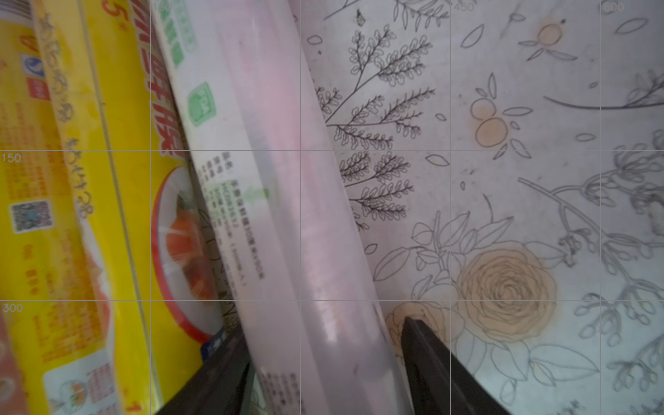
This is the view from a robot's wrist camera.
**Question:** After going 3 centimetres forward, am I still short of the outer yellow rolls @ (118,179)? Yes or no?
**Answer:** No

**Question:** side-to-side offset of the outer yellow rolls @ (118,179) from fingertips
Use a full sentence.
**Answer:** Centering the tool tip on the outer yellow rolls @ (118,179) calls for a sideways translation of 7.7 centimetres to the left.

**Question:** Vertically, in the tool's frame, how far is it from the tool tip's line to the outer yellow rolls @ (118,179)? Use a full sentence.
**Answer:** The gripper's vertical error to the outer yellow rolls @ (118,179), expressed in its own frame, is 5.8 centimetres up.

